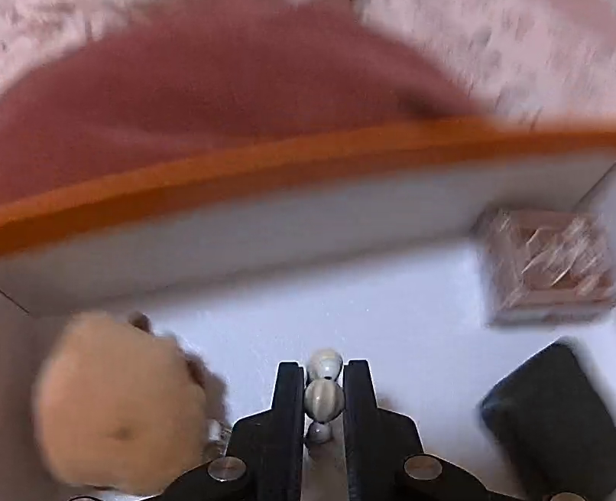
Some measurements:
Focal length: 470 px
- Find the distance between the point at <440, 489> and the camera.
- 71 mm
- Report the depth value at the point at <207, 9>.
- 240 mm
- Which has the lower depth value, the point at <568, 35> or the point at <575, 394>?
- the point at <575, 394>
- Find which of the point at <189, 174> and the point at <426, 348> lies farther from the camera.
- the point at <426, 348>
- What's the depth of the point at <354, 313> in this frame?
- 169 mm
